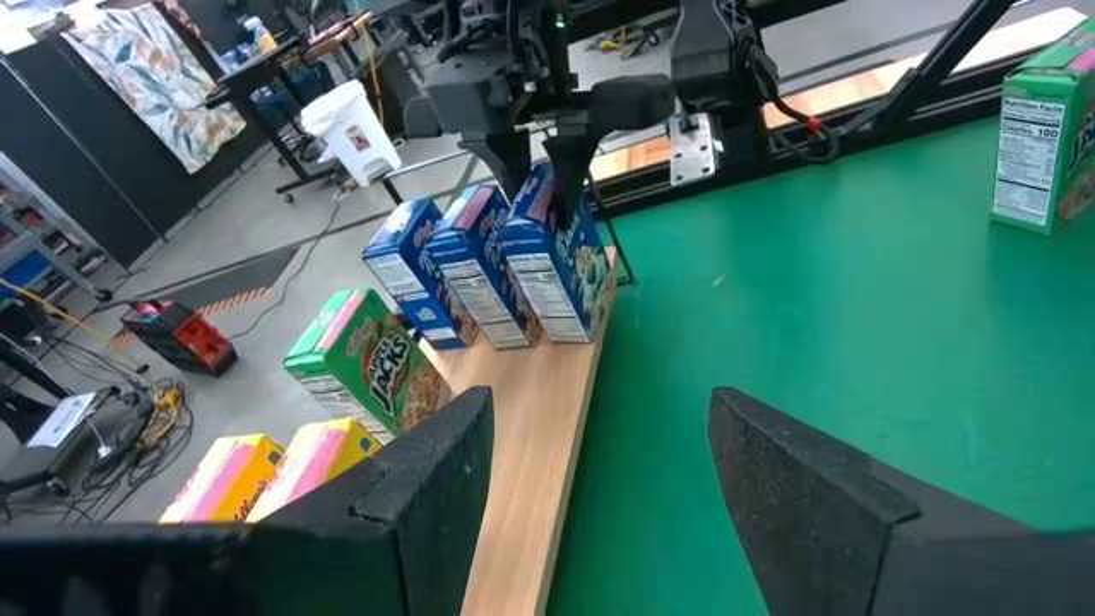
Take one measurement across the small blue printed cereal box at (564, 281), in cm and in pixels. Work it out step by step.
Real size ~ 13.6 cm
Edges: (527, 179), (586, 341)
Size in pixels = sqrt((586 - 527)**2 + (341 - 179)**2) = 172 px
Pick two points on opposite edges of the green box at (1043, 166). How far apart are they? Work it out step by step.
Real size ~ 12.7 cm
Edges: (1043, 50), (1043, 233)
Size in pixels = 233 - 50 = 183 px
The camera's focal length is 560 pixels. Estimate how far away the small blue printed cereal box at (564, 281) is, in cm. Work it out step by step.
Distance from the camera = focal length * real size / size in pixels = 560 * 13.6 / 172 = 44.3 cm
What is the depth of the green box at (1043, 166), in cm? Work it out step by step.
Distance from the camera = focal length * real size / size in pixels = 560 * 12.7 / 183 = 38.9 cm
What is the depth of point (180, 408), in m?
2.557
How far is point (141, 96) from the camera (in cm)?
463.5
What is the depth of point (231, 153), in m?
5.345
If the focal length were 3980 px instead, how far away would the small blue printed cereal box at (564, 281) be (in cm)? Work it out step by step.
Distance from the camera = focal length * real size / size in pixels = 3980 * 13.6 / 172 = 314.7 cm
